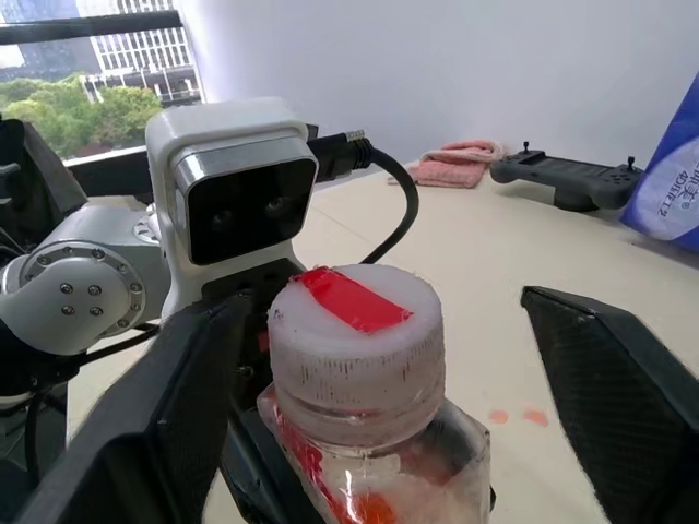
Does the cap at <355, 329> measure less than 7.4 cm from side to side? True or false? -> true
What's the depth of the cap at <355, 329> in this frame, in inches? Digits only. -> 3.7
